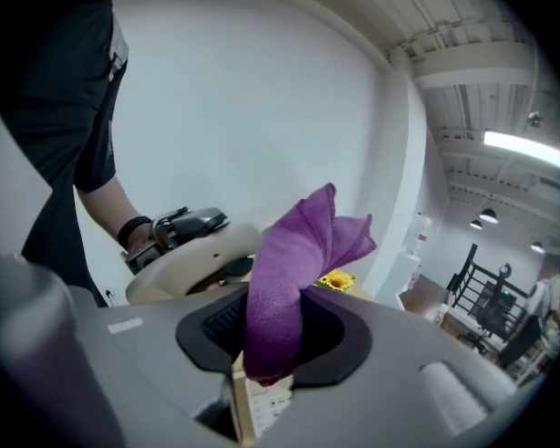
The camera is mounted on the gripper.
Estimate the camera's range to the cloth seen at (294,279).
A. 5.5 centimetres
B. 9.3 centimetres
B
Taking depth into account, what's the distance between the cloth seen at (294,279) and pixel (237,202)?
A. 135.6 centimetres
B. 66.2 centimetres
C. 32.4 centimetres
B
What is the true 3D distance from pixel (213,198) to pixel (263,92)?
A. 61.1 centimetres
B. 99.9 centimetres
A
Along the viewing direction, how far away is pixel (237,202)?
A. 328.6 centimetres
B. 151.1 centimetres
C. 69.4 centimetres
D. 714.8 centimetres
C
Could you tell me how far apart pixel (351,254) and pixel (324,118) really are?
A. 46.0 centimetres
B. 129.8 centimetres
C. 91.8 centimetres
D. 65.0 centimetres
C
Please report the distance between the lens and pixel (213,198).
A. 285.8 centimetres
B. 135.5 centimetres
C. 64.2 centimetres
C
